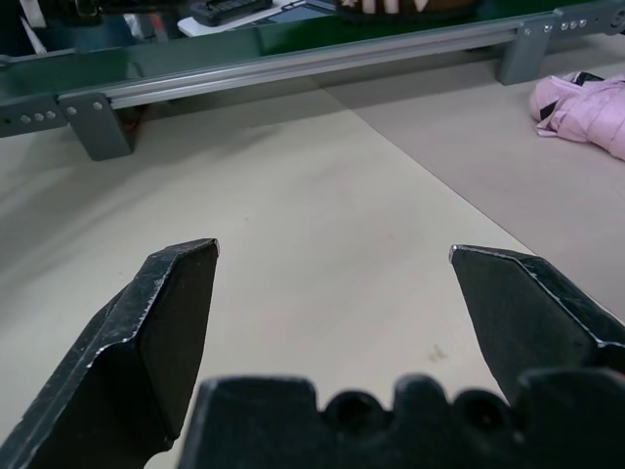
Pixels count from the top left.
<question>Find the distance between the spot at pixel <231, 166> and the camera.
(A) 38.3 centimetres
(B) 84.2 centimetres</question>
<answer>A</answer>
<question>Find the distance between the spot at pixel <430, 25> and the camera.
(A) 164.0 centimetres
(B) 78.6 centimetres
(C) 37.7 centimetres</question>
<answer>C</answer>
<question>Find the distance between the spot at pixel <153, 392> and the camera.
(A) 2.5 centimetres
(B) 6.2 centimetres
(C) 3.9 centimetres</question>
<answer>B</answer>
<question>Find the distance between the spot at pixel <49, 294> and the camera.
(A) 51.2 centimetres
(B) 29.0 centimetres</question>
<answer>B</answer>
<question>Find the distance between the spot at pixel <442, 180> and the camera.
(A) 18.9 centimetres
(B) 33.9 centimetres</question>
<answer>B</answer>
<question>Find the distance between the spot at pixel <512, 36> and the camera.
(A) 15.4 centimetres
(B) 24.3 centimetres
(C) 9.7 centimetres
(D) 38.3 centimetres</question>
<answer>D</answer>
